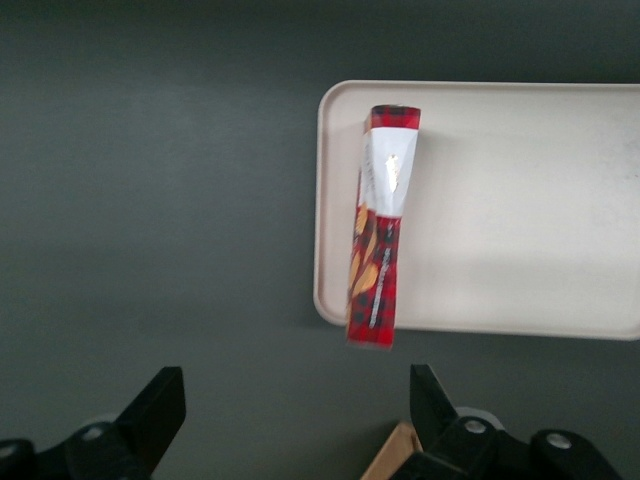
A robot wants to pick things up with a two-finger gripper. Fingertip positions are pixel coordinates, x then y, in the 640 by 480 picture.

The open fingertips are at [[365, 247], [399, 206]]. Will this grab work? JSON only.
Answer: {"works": false, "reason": "too_narrow"}

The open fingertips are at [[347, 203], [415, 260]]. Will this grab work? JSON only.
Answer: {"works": true}

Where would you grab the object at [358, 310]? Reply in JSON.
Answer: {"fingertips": [[356, 224], [408, 229]]}

